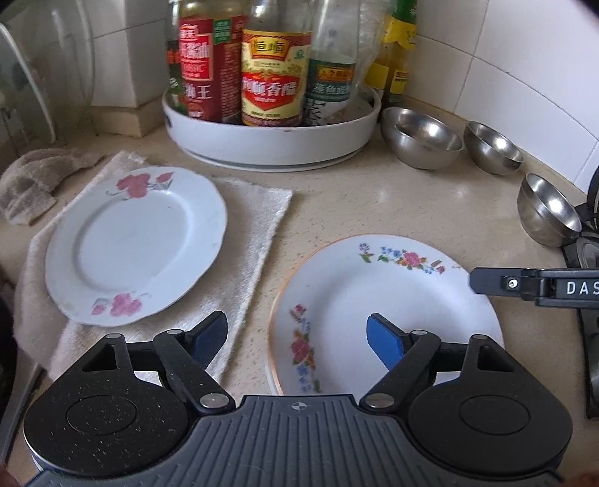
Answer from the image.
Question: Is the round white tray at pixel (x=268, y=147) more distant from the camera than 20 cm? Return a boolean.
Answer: True

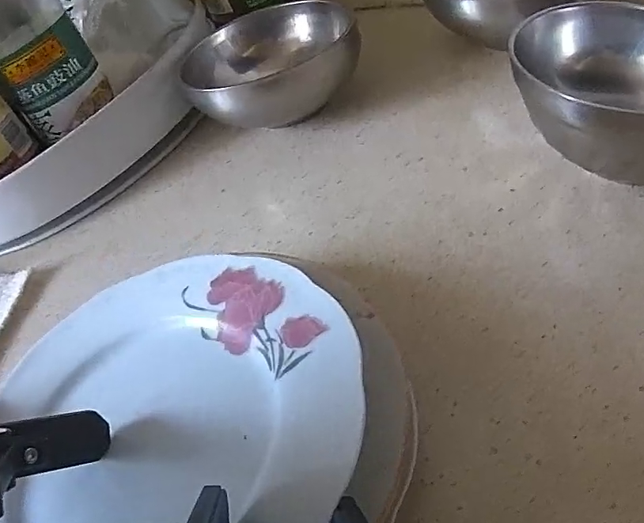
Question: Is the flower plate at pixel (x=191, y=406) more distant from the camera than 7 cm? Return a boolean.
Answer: True

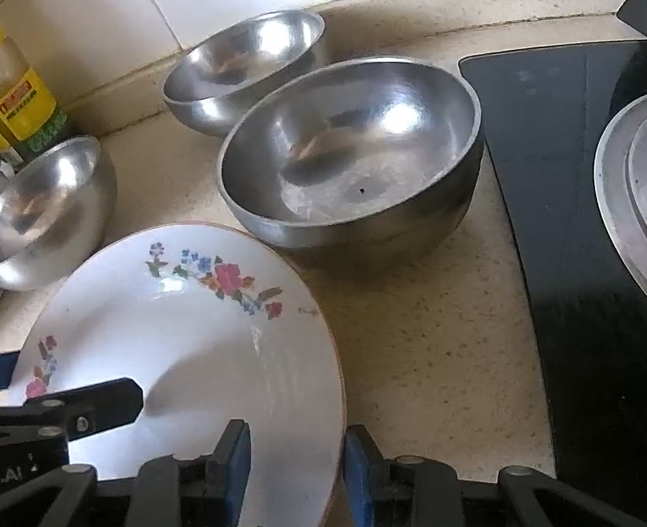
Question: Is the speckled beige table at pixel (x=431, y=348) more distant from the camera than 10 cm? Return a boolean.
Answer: True

